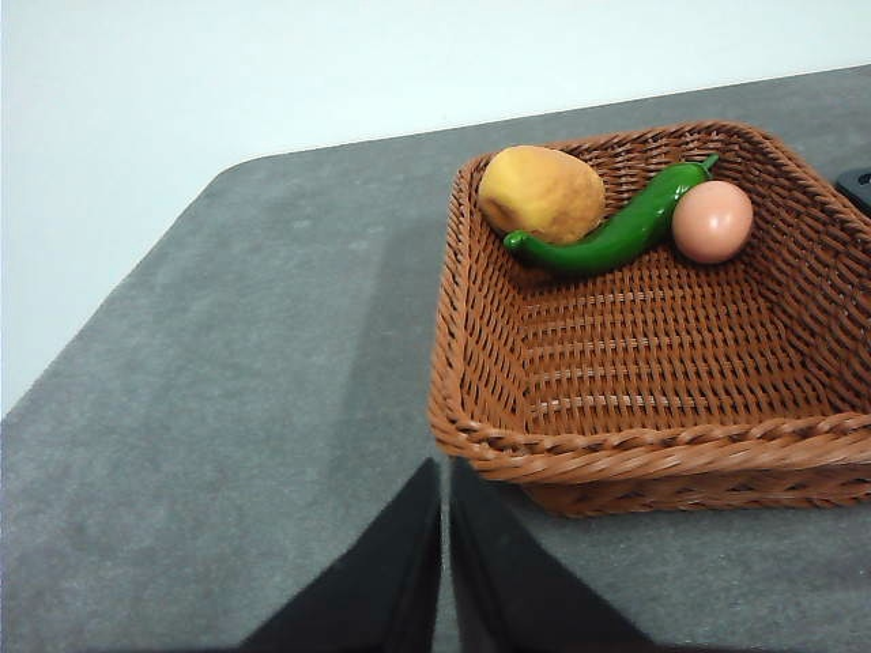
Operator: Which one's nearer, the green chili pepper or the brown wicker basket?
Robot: The brown wicker basket.
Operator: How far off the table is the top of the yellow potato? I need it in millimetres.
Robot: Roughly 85 mm.
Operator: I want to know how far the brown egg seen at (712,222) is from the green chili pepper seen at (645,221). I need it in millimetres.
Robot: Roughly 41 mm.
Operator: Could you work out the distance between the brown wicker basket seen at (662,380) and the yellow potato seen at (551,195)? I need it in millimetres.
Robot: Roughly 121 mm.
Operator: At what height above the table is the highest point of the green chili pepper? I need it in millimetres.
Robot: Roughly 57 mm.
